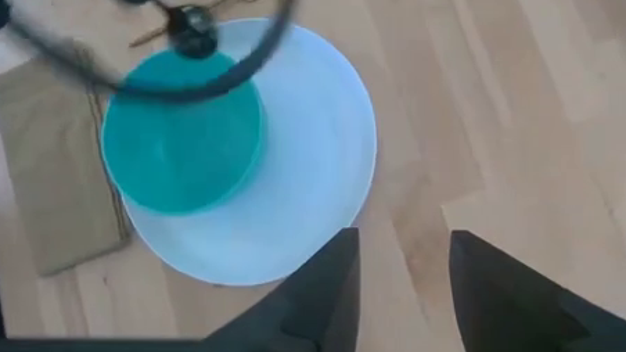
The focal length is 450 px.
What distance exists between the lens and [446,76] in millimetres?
434

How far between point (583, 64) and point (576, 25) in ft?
0.132

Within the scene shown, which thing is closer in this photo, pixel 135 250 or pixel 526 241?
pixel 526 241

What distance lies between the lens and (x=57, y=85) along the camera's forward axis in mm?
530

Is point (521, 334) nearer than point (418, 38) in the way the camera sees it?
Yes

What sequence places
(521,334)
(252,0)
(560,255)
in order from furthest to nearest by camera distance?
1. (252,0)
2. (560,255)
3. (521,334)

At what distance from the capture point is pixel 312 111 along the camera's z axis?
17.93 inches

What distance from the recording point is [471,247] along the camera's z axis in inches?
3.66

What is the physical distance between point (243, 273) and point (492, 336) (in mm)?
378

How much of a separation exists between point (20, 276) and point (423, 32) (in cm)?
49.6

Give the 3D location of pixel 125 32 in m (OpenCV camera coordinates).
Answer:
(-0.210, -0.161, 0.530)

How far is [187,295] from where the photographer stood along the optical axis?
0.454 m

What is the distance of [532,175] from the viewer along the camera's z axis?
39.8 centimetres

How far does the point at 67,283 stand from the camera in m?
0.488

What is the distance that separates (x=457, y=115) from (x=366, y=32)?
0.424 ft

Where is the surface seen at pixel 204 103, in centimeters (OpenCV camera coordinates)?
(-10.7, -7.2, 46.0)

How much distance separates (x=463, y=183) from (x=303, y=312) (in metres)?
0.373

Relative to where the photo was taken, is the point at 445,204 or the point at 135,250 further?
the point at 135,250

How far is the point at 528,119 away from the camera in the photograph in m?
0.408

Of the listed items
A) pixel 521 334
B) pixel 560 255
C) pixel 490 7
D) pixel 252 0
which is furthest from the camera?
pixel 252 0

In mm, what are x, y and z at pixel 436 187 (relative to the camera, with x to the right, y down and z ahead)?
(119, 11, 416)

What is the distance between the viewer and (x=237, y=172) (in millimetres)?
446

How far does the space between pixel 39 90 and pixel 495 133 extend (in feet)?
1.635
